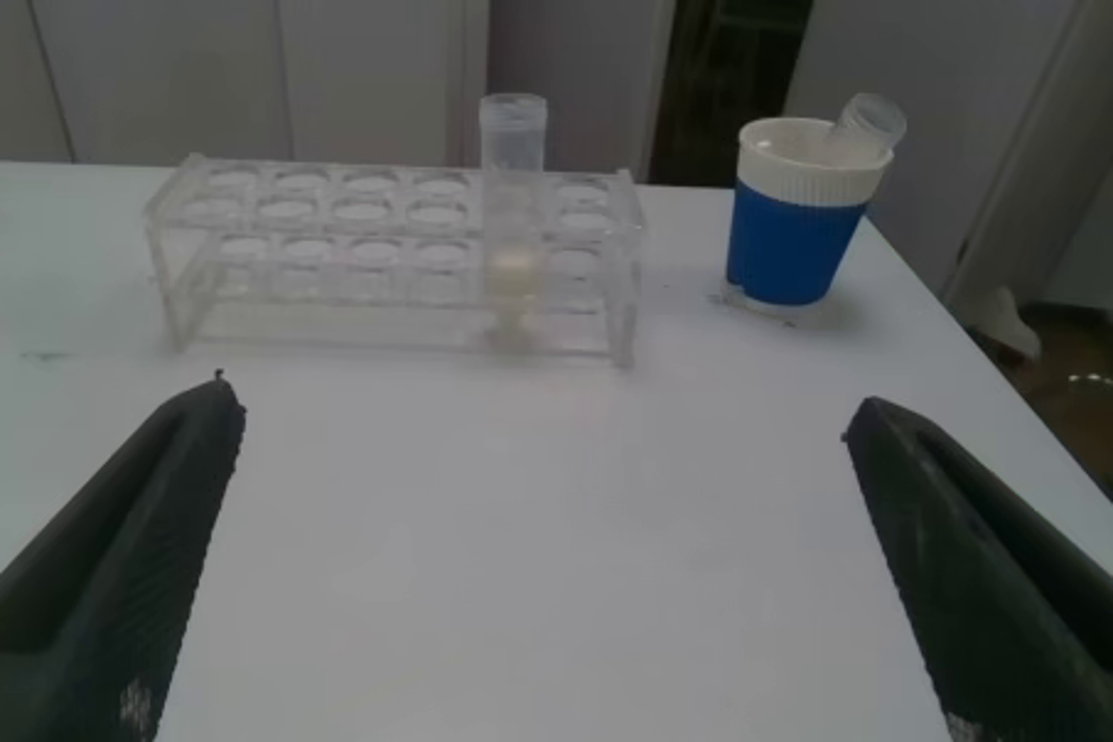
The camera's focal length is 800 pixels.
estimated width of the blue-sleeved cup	6.3 cm
